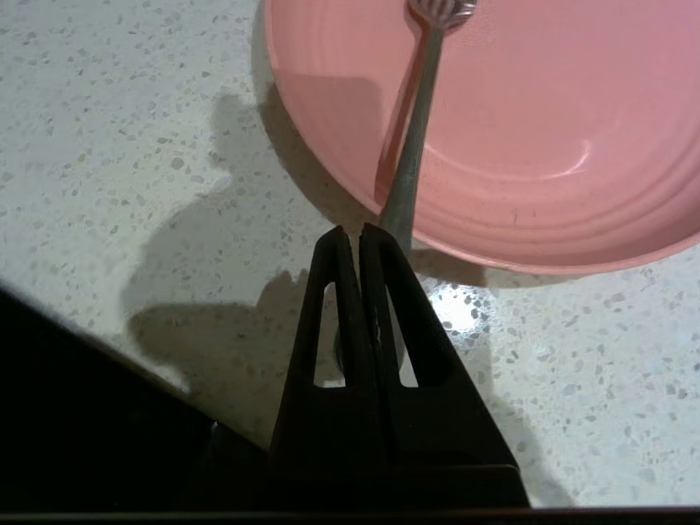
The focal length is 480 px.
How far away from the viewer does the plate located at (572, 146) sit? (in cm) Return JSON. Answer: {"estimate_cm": 18.9}
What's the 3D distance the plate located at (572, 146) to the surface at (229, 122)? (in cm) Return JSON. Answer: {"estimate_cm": 13.6}
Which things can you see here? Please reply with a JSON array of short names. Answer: ["pink plate", "metal fork", "speckled countertop", "black gripper"]
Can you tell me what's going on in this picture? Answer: A black gripper is positioned over the handle of a metal fork that rests on a pink plate on a pale speckled countertop.
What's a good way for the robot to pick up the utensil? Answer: Close the gripper's fingers around its slim handle and lift gently so it doesn't scrape what it's resting on.
